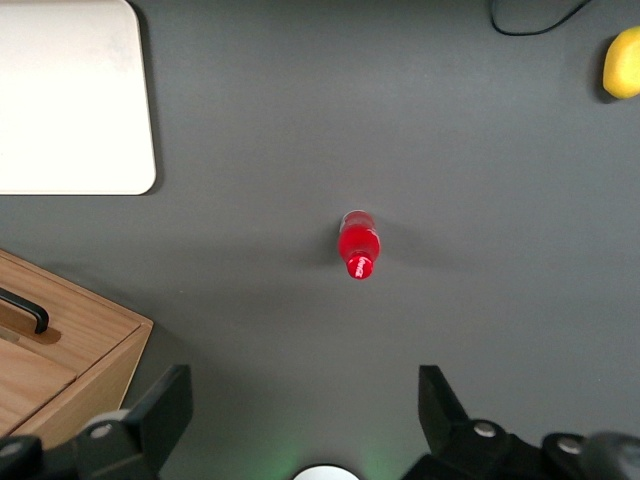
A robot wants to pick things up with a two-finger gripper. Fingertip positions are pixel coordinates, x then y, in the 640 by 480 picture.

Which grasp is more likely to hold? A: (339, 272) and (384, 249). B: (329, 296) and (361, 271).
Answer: A

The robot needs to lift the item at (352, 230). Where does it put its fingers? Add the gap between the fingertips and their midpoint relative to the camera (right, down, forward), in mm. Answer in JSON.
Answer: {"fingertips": [[336, 256], [383, 250]], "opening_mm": 53, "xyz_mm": [39, 14, 431]}

